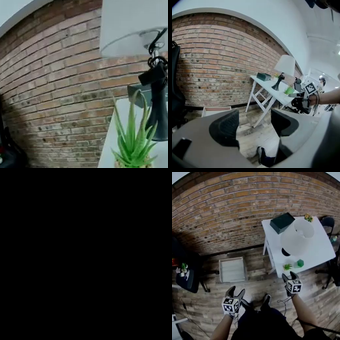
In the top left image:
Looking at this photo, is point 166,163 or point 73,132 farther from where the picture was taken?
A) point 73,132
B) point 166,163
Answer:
A) point 73,132
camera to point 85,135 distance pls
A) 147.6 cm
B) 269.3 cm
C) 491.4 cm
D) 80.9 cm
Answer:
D) 80.9 cm
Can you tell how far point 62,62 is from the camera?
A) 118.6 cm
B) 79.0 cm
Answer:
B) 79.0 cm
